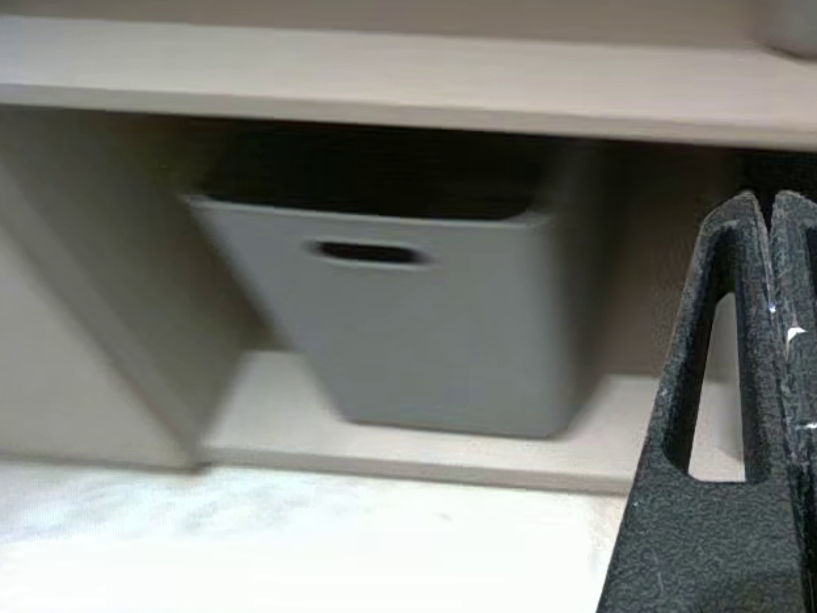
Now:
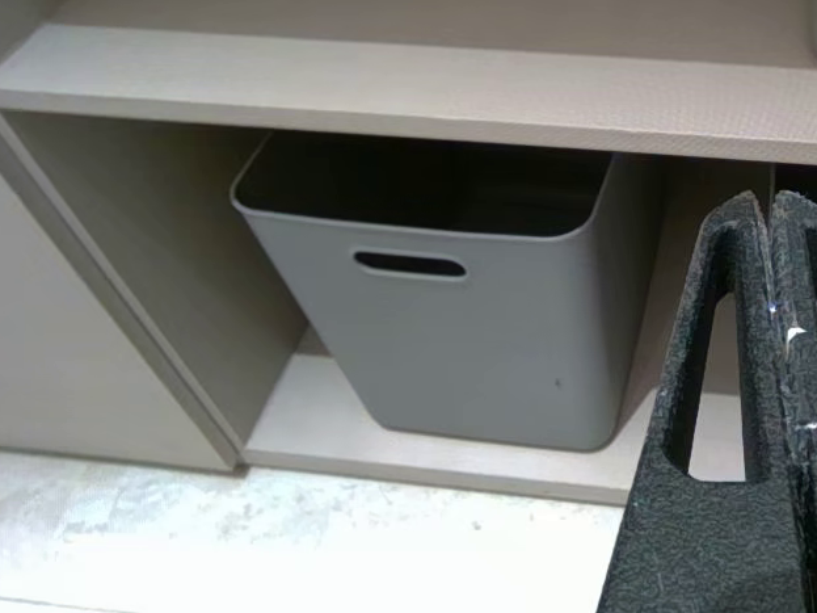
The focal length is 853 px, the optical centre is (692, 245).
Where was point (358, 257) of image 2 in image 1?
[320, 247]
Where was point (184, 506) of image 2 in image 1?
[145, 505]
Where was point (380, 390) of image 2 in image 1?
[345, 382]
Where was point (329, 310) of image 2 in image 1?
[292, 302]
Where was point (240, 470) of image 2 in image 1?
[199, 468]
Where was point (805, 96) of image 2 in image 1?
[757, 80]
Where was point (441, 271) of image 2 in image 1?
[404, 259]
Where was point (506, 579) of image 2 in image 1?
[473, 567]
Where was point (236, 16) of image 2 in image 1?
[187, 6]
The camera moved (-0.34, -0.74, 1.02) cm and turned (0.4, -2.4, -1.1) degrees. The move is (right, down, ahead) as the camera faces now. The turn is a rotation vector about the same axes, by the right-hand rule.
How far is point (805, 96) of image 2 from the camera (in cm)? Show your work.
Match in image 1: (757, 80)
Lens distortion: small
Without the rotation = (757, 80) rotated by (-0.4, 2.4, 1.1) degrees = (796, 87)
Disparity in x = 796 - 805 = -9 px, too small to triangulate
Depth ≈ 47.3 cm
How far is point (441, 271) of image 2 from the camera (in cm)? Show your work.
Match in image 1: (404, 259)
Lens distortion: small
Without the rotation = (404, 259) rotated by (-0.4, 2.4, 1.1) degrees = (443, 260)
Disparity in y = 260 - 271 = -11 px
Pixels from centre = 260 - 245 = 15 px
Depth = (focal length · move down - pixels from centre · move ahead) / disparity = (853 · (-0.74) - 15 · 1.02) / (-11) = (-631.22 - 15.3) / (-11) = -646.52 / (-11) = 58.8 cm
